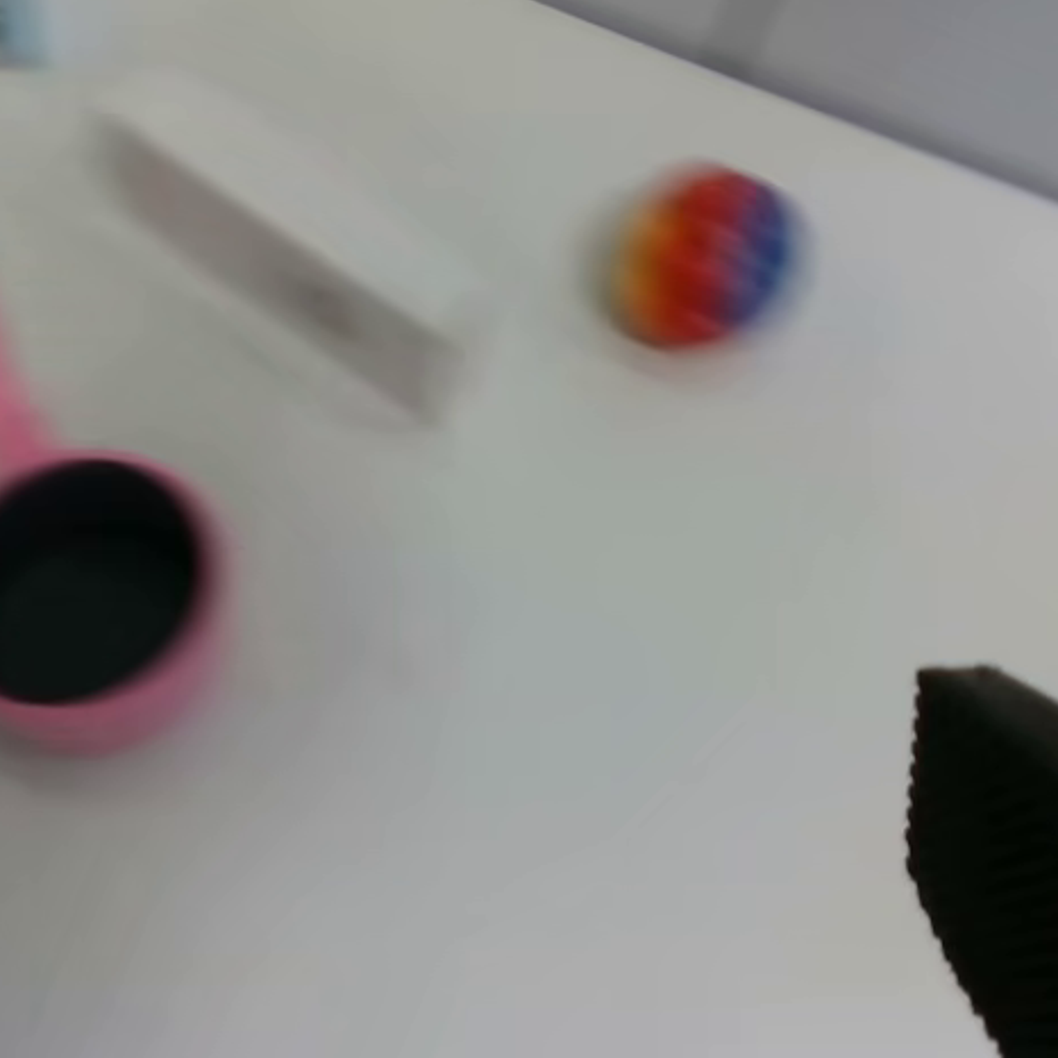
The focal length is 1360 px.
Width across the rainbow ball, please.

5.8 cm.

How far is it from the pink pot at x=76, y=595 over to the white box at x=284, y=266?

12.8 cm.

